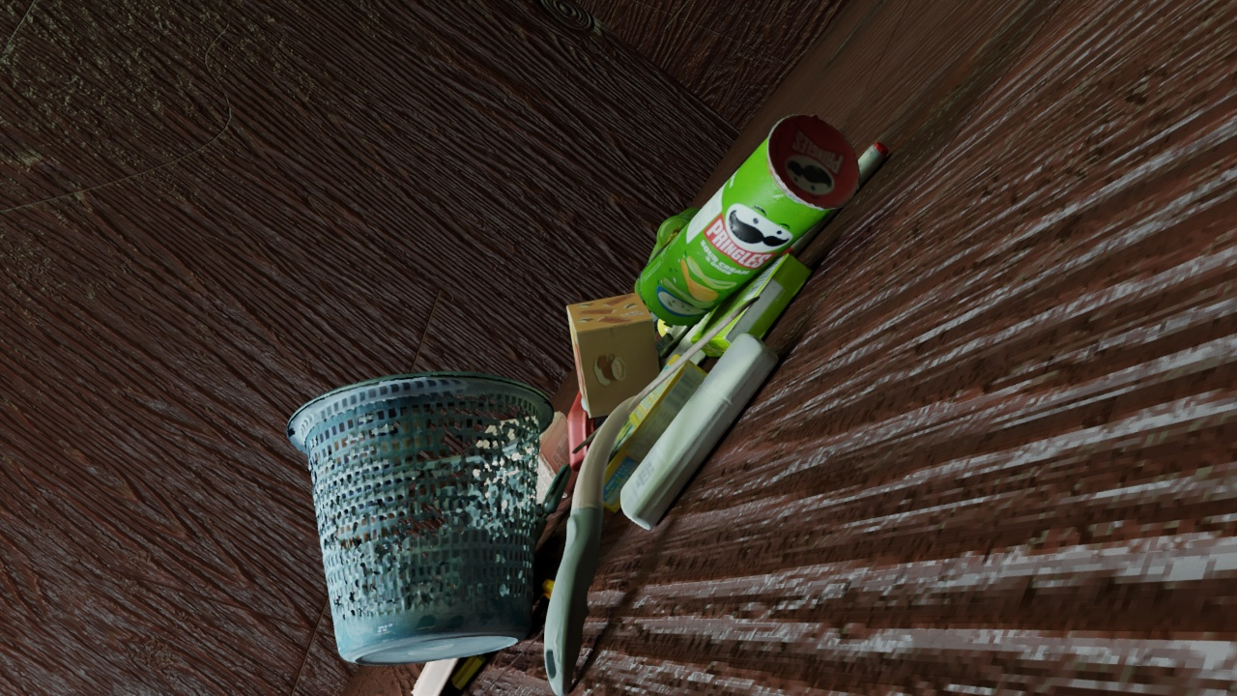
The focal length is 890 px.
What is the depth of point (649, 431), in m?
0.750
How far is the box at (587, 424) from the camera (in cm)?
101.6
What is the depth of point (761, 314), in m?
0.730
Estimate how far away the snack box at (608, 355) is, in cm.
89.7
